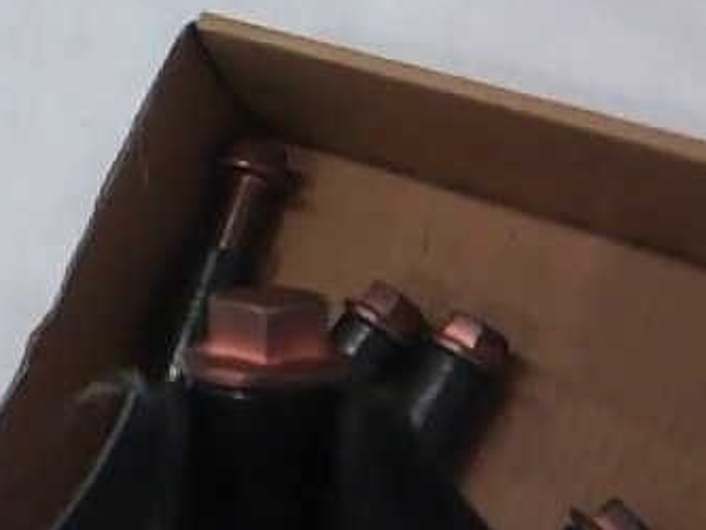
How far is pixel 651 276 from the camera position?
0.755ft

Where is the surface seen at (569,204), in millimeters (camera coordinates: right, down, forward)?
(46, -13, 228)

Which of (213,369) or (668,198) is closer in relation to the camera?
(213,369)

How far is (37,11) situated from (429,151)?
5.31 inches

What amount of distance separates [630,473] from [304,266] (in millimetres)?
83

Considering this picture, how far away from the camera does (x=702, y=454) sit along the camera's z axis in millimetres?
216

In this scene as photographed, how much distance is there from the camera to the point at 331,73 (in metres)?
0.217

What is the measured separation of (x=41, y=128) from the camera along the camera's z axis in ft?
0.914

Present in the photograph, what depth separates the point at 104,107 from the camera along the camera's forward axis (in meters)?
0.277

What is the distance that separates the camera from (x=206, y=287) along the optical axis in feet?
0.785

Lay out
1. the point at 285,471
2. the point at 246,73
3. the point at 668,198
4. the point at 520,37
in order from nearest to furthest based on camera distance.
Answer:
the point at 285,471 < the point at 668,198 < the point at 246,73 < the point at 520,37

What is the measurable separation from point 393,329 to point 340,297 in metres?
0.019

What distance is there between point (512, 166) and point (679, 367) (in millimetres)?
53

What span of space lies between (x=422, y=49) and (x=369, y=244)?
0.055m

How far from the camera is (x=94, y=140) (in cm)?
27.3

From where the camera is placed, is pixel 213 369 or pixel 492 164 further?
pixel 492 164

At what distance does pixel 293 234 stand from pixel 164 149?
0.042 meters

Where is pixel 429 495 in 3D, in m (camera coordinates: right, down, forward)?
(0.007, 0.020, 0.094)

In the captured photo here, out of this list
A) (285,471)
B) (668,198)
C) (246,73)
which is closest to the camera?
(285,471)

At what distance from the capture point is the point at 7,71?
28.8 centimetres

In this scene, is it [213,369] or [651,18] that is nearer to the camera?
[213,369]

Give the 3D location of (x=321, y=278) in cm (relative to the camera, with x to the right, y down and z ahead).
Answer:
(-0.8, 0.3, 24.5)

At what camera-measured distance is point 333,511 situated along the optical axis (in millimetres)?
101
